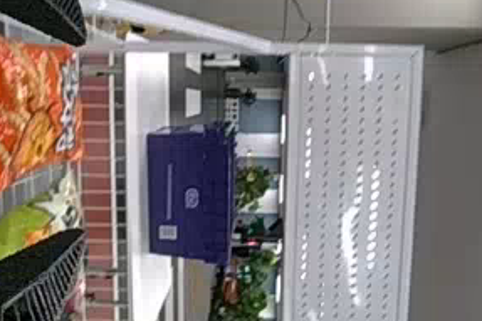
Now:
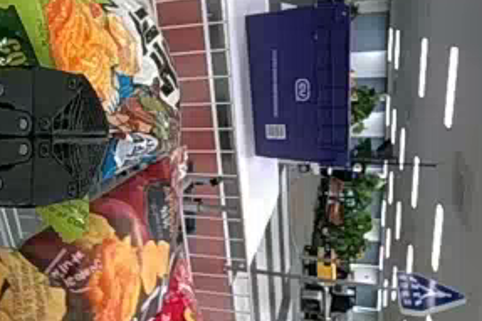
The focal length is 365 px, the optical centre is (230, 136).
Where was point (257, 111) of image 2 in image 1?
[153, 213]
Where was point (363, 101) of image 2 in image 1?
[258, 181]
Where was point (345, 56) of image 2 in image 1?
[225, 175]
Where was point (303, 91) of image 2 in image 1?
[192, 199]
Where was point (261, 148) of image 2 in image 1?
[154, 246]
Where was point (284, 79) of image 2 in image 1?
[177, 188]
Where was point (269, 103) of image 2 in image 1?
[163, 207]
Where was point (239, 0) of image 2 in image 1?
[142, 123]
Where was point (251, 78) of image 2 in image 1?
[149, 185]
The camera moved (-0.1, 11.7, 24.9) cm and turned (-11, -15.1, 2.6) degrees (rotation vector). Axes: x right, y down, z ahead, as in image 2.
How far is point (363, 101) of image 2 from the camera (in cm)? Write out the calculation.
In image 1: (258, 181)
Lens distortion: small
With the camera's turn undone = (258, 181) rotated by (11, 15.1, -2.6) degrees = (360, 107)
Shift in y = 107 − 101 = 6 px, too small to triangulate
Depth ≈ 925.9 cm
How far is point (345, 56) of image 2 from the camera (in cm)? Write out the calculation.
In image 1: (225, 175)
Lens distortion: small
With the camera's turn undone = (225, 175) rotated by (11, 15.1, -2.6) degrees = (324, 102)
Shift in y = 102 − 56 = 46 px
Pixels from centre = 102 − 136 = -34 px
Depth = (focal length × move down − pixels from centre × move ahead) / shift = (365 × 11.7 − (-34) × 24.9) / 46 = (4270.5 − (-846.6)) / 46 = 5117.1 / 46 = 111.2 cm
